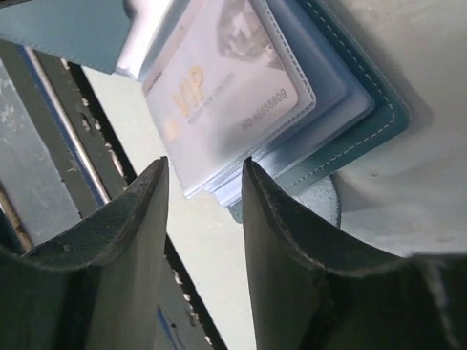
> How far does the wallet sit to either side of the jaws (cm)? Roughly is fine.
left: 4 centimeters
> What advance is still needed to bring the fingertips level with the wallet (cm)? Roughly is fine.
about 6 centimeters
